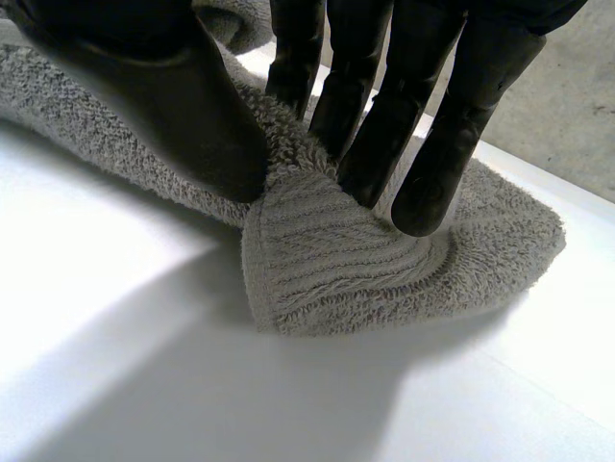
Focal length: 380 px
[request] From where this photo was taken, how far away is the surface at (548,109)? Roughly is fine. Spell it out.
[reply] Five hundred sixty-nine millimetres
[request] How far does the surface at (591,59) lie from the point of view of this shot? Roughly is fine. Spell it out.
[reply] Five hundred twenty-seven millimetres
[request] I'd like the distance from the camera to the surface at (485,149). Roughly is fine. Spell it out.
[reply] Five hundred ninety-four millimetres
